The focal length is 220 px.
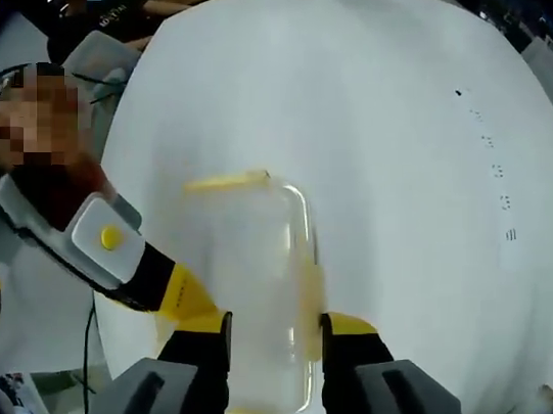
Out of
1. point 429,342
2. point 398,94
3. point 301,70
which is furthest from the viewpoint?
point 301,70

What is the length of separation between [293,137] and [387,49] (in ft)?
0.768

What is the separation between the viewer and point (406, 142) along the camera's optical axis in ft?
0.663

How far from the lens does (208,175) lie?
232 millimetres

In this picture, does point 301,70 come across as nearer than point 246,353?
No

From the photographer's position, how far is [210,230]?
21.7 centimetres

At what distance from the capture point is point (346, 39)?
25.4 centimetres

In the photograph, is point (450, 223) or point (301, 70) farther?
point (301, 70)

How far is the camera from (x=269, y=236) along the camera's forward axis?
0.205 meters

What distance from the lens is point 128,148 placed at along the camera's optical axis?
0.894 feet

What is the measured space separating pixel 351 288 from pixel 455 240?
0.128 metres

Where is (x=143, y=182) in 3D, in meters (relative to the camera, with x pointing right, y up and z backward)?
(-0.177, 0.035, -0.249)

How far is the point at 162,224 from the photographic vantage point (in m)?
0.229

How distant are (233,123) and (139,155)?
150 mm

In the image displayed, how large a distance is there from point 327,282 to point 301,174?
0.353ft

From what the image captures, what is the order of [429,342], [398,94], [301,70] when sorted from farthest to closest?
1. [301,70]
2. [398,94]
3. [429,342]

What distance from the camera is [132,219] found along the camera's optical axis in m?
0.085

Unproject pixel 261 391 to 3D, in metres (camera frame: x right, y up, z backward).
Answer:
(-0.016, -0.195, -0.168)

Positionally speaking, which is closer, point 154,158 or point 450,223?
point 450,223

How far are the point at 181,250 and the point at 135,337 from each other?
15.1 centimetres

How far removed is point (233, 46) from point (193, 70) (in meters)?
0.077

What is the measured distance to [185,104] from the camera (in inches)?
10.53

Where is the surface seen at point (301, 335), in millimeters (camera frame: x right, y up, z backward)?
(24, -121, -178)
